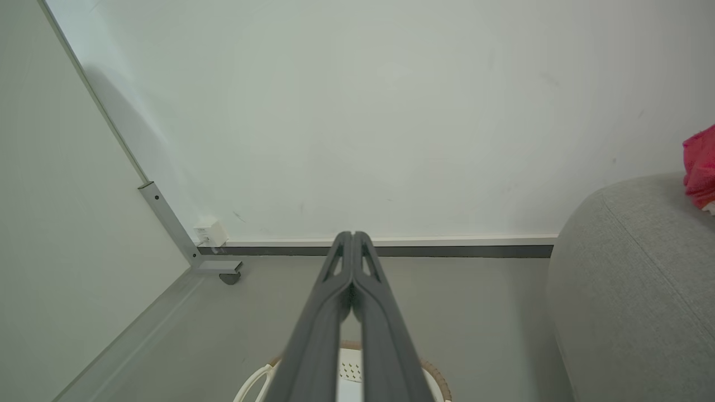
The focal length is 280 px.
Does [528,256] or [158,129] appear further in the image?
[158,129]

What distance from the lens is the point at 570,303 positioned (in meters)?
0.36

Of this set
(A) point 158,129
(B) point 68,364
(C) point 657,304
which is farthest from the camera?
(A) point 158,129

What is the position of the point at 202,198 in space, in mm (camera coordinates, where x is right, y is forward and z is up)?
(-540, 951, 83)

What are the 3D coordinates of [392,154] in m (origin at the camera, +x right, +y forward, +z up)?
(0.086, 0.666, 0.164)

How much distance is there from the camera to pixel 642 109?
0.47 m

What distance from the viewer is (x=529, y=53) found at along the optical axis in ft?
1.57

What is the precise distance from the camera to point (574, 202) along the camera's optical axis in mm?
602

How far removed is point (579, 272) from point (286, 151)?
67.8cm

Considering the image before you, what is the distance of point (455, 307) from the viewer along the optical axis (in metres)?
0.64

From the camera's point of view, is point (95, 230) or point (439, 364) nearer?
point (439, 364)

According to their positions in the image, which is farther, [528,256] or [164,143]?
[164,143]

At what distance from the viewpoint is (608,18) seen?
419mm

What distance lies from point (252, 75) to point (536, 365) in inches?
34.11

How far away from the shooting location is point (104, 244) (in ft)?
2.23

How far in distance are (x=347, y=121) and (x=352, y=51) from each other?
0.14 metres

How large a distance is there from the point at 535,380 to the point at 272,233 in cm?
81.3

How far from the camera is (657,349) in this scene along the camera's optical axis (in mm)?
215

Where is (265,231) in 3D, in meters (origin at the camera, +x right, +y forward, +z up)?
(-0.321, 0.955, -0.034)

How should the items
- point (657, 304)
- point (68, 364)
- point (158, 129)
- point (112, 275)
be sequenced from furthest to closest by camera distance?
point (158, 129), point (112, 275), point (68, 364), point (657, 304)

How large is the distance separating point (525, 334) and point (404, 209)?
39.4 centimetres

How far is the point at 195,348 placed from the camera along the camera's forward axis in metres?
0.72

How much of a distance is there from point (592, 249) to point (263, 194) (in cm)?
79.9
